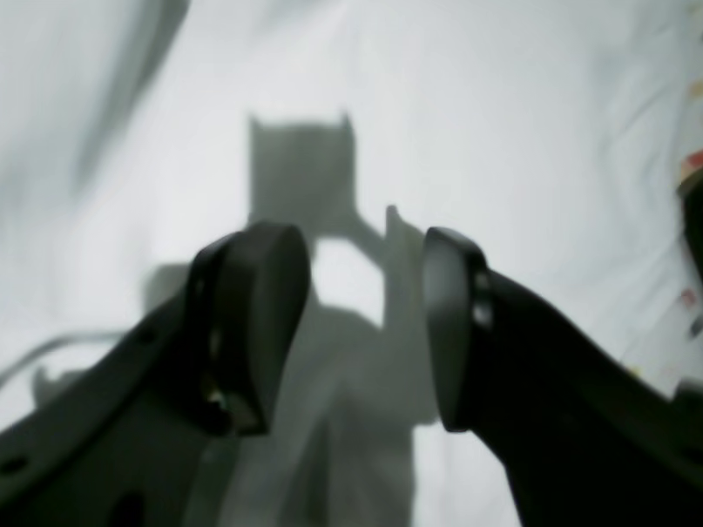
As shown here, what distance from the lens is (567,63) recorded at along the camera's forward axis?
0.652ft

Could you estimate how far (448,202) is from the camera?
0.188 meters

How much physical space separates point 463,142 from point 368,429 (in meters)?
0.118

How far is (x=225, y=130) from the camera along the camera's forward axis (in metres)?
0.160

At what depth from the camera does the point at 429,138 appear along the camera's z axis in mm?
185

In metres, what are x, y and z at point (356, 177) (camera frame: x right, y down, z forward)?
(0.002, -0.032, 0.176)

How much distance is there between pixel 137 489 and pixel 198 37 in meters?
0.137

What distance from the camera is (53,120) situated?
143mm

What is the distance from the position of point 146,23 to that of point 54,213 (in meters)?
0.066

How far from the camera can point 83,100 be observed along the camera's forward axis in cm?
14.5

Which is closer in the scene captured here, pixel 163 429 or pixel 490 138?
pixel 163 429

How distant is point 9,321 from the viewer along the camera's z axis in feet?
0.470

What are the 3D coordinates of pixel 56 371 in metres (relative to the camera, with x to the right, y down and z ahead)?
(-0.093, 0.034, 0.149)

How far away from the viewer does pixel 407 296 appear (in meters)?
0.184

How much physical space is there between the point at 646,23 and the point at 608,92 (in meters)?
0.034

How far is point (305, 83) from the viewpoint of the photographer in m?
0.168

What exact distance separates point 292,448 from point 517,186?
13.6 centimetres

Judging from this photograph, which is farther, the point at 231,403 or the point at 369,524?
the point at 369,524

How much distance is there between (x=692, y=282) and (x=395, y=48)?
168 mm

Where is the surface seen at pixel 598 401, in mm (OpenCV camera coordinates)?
(33, 18, 62)

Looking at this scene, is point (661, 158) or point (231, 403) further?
point (661, 158)
